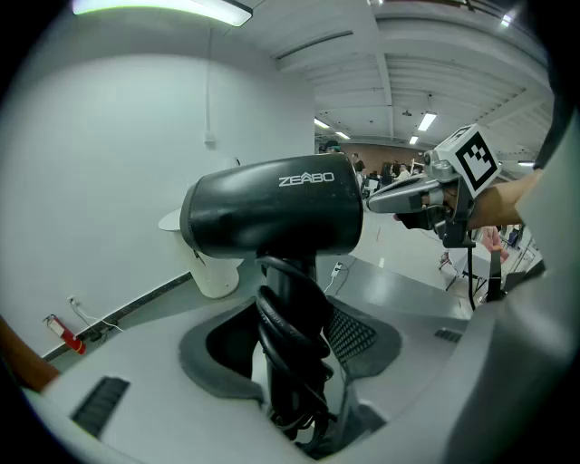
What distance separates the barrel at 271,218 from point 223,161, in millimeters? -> Approx. 1340 mm
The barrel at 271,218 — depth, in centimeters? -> Approx. 9.7 cm
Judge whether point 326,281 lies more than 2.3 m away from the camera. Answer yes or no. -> No
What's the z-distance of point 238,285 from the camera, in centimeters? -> Approx. 125.4 cm
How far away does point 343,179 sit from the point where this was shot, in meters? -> Approx. 0.091 m
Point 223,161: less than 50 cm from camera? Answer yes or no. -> No
